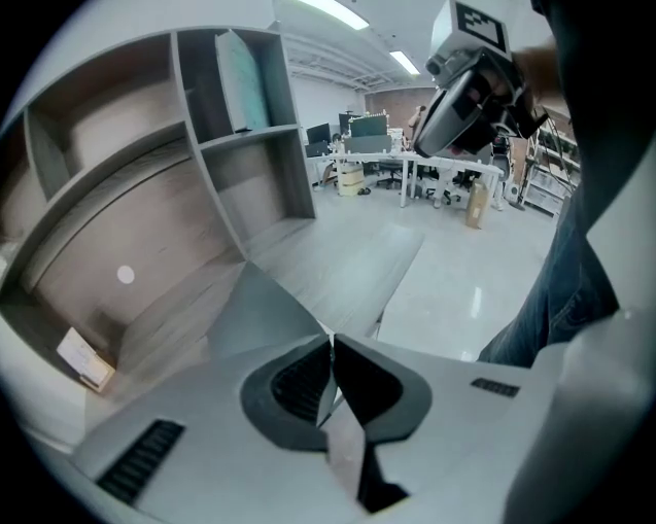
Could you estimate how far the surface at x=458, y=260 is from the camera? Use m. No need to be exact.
1.17
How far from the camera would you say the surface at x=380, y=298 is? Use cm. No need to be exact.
24
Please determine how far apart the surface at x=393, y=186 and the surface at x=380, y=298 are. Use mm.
3499
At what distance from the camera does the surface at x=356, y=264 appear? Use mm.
306
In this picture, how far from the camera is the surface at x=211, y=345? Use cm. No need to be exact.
20
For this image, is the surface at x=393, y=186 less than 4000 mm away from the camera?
yes
